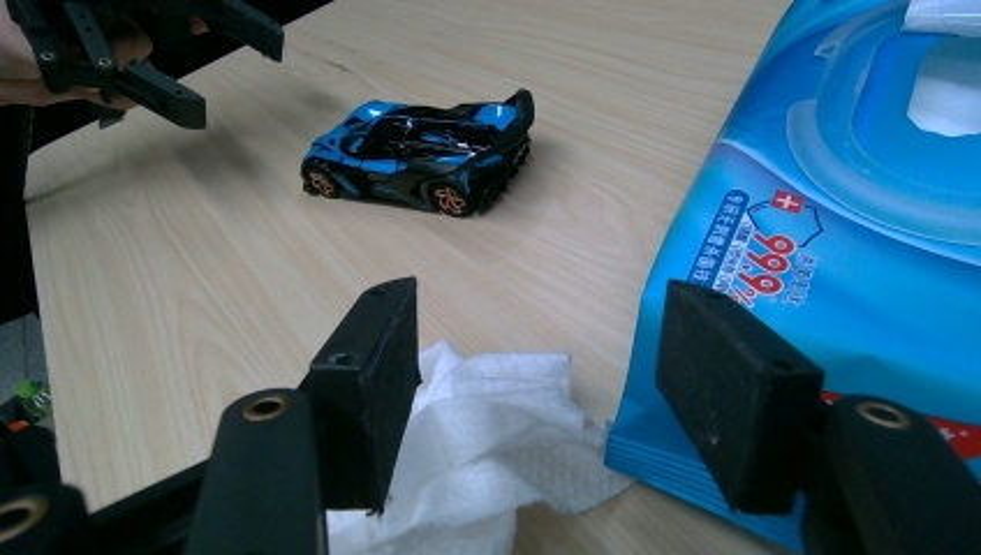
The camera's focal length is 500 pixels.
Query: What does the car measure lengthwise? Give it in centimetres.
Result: ~12.9 centimeters
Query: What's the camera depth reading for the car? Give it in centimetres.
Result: ~26.0 centimeters
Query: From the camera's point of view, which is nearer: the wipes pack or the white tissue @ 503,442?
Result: the wipes pack
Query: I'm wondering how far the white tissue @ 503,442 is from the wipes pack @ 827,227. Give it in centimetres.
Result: ~10.5 centimeters
